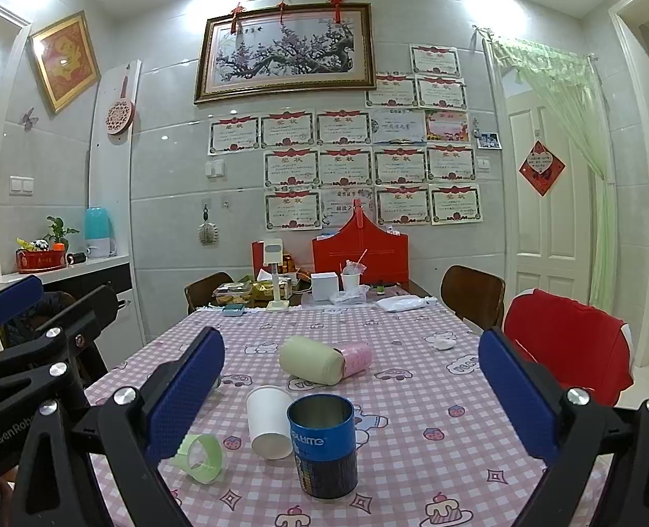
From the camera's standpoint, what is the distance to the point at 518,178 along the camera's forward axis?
214.1cm

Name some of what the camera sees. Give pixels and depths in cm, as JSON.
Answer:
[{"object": "white paper cup", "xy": [267, 422], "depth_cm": 35.8}, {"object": "small green cup", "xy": [199, 459], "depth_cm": 31.7}, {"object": "pink checked tablecloth", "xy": [455, 424], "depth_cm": 39.0}, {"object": "pink cup", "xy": [356, 356], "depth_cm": 56.7}, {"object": "pale green cup", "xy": [311, 361], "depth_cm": 53.7}, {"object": "blue tin cup", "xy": [323, 446], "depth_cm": 26.3}]

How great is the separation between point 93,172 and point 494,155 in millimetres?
2331

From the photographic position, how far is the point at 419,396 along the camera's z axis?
48.2 centimetres

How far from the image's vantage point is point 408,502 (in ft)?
0.860

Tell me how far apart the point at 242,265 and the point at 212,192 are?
40.3cm

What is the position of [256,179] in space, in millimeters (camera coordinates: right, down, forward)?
(-345, -414, 1531)

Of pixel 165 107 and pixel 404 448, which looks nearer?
pixel 404 448

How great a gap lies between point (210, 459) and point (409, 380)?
36.6 centimetres

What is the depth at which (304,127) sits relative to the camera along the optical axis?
1485mm

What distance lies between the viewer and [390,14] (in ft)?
4.482

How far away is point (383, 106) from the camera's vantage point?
1.452m

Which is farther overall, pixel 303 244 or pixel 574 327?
pixel 303 244

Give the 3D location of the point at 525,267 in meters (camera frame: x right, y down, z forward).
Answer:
(1.600, 0.054, 2.196)

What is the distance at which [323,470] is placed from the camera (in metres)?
0.268

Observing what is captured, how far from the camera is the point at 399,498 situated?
0.270m

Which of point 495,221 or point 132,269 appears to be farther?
point 132,269

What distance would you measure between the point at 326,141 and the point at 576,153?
176.6 cm
